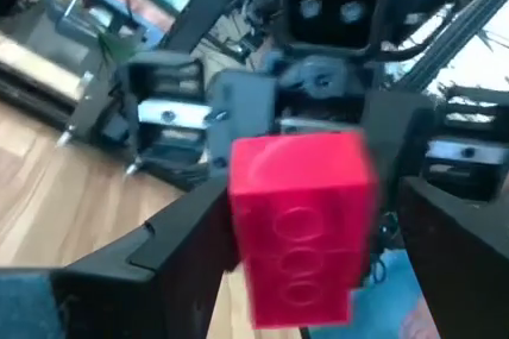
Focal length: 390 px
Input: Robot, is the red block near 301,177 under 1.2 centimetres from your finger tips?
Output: No.
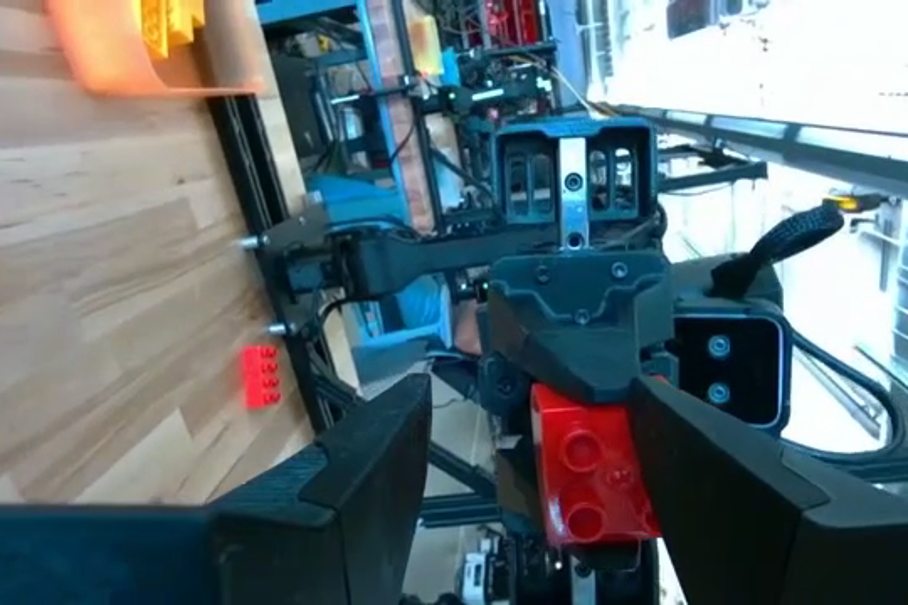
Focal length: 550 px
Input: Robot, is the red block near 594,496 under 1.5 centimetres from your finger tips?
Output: No.
